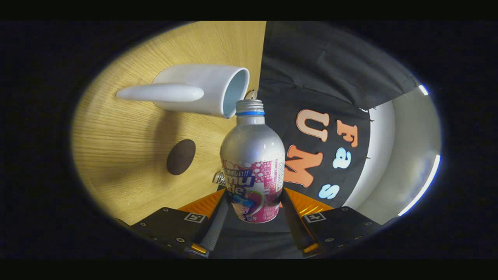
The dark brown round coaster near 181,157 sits twenty-seven centimetres from the camera.
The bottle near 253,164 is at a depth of ten centimetres.
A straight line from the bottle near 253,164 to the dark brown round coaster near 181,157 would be twenty-four centimetres long.
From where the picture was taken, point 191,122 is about twenty-six centimetres away.
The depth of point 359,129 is seventy-four centimetres.
